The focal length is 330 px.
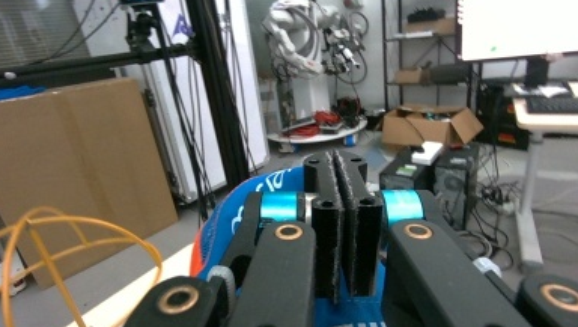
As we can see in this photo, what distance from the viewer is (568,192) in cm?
175.7

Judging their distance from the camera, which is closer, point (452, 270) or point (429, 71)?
point (452, 270)

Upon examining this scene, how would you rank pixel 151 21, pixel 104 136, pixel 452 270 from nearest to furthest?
pixel 452 270
pixel 151 21
pixel 104 136

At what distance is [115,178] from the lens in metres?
1.733

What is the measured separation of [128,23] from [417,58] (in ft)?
8.404

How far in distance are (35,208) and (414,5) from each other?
3086 millimetres

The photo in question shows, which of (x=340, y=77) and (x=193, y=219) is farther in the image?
(x=340, y=77)

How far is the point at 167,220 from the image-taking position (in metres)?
1.986

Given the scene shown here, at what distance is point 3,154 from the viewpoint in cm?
140.2

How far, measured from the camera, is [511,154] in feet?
7.551

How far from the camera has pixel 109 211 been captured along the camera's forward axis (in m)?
1.737

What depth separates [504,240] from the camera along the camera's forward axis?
4.817 ft

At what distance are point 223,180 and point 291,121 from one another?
3.683 feet

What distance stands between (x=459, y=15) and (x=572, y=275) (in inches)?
44.29

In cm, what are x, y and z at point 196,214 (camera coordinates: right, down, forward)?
(-58.2, 32.4, 208.0)

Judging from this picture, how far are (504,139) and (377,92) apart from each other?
4.105ft

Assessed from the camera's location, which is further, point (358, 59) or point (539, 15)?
point (358, 59)

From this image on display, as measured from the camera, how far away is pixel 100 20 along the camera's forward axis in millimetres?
1929

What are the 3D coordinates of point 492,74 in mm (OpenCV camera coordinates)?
(1610, -701, 2527)

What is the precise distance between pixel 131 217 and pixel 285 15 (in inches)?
75.15

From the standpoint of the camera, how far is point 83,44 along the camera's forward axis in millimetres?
2070

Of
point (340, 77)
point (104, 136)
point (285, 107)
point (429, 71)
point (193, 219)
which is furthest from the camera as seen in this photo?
point (340, 77)

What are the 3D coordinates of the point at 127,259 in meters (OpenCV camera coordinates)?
(-0.842, 0.503, 1.719)
